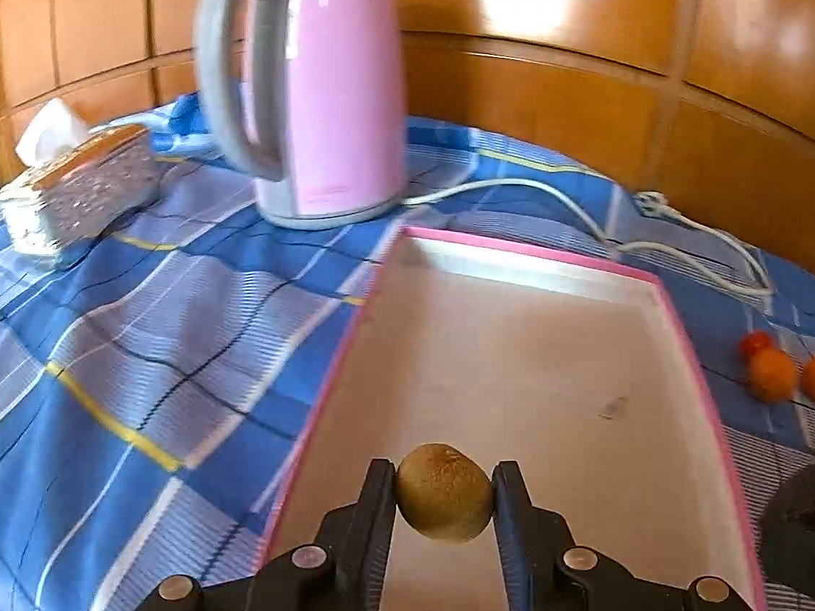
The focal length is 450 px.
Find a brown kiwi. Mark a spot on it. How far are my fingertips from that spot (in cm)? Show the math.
Where the fingertips would meet: at (440, 471), depth ≈ 13.1 cm
Brown kiwi: at (444, 492), depth ≈ 10.6 cm
Forward = object depth - fingertip depth = 10.6 - 13.1 = -2.5 cm
Right of the fingertips ≈ 0.1 cm
Down from the fingertips ≈ -0.1 cm
Distance = sqrt(forward^2 + right^2 + down^2) = sqrt((-2.5)^2 + 0.1^2 + (-0.1)^2) = 2.5 cm
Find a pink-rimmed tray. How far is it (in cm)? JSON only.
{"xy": [684, 354], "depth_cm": 22.8}
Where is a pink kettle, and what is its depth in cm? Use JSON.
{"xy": [328, 77], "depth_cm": 26.4}
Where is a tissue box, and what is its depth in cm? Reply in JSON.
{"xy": [83, 193], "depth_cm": 29.6}
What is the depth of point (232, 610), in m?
0.065
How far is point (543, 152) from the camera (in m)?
0.449
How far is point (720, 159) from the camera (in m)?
0.391
